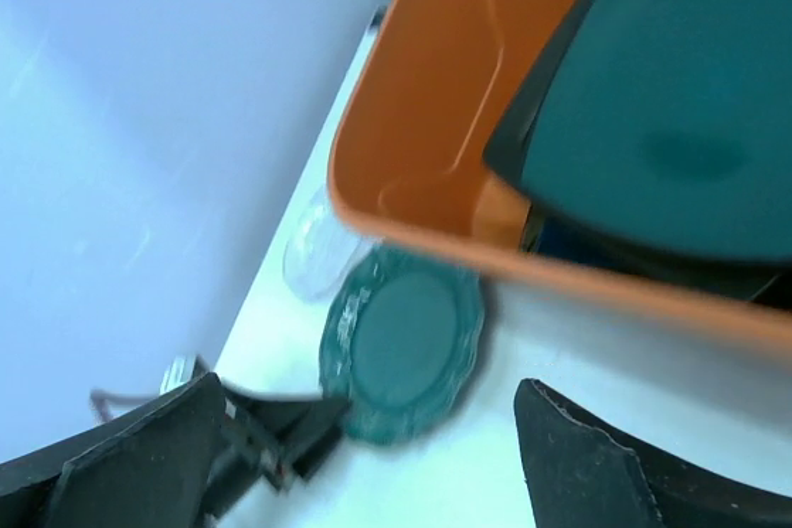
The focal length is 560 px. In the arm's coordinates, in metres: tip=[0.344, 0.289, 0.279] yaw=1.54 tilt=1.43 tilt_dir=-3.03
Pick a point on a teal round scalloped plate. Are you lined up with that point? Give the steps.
Teal round scalloped plate: pixel (401, 333)
Going straight down, the gripper lands at: (696, 509)
Error right in the image ≈ -0.214 m
Error up in the image ≈ 0.182 m
Image right, in the arm's axes = (cos(yaw), sin(yaw)) = (cos(1.54), sin(1.54)) = (0.031, 1.000)
Image up, in the arm's axes = (-sin(yaw), cos(yaw)) = (-1.000, 0.031)
Move = error right * image right + error up * image up = -0.214 * (0.031, 1.000) + 0.182 * (-1.000, 0.031) = (-0.189, -0.208) m
Target = tip + move = (0.344, 0.289) + (-0.189, -0.208) = (0.155, 0.081) m
Length of the move = sqrt((-0.189)^2 + (-0.208)^2) = 0.281 m
Lined up (within 0.02 m)? 0.281 >= 0.02, so no
